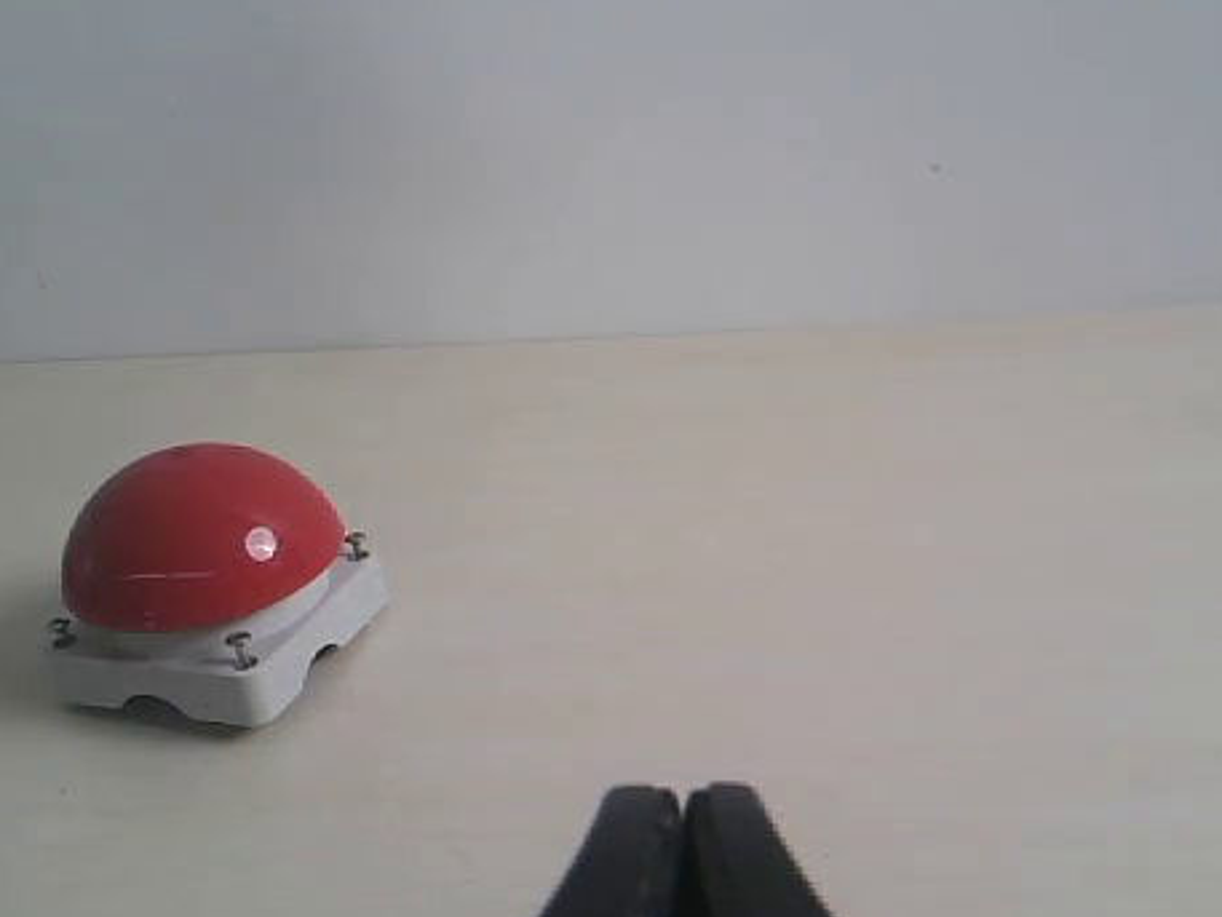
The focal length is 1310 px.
- Ignore everything else; how wide is the red button (centimetres)?
- 10.4 centimeters.
